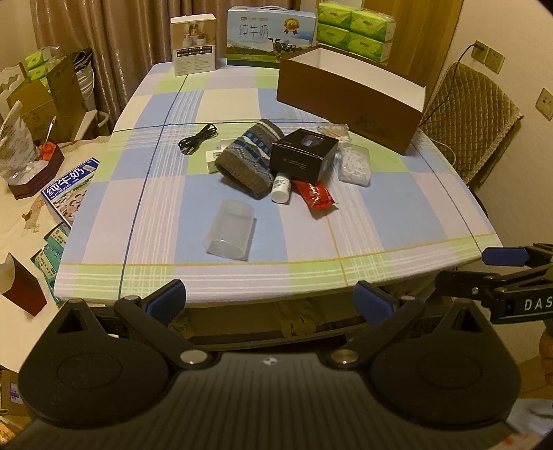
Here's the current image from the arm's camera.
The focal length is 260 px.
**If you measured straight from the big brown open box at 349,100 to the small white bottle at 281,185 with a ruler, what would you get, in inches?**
11.2 inches

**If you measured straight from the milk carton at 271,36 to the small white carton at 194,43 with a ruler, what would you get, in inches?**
9.5 inches

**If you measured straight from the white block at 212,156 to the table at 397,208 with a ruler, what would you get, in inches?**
12.9 inches

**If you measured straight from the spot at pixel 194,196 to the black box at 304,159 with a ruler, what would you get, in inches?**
6.9 inches

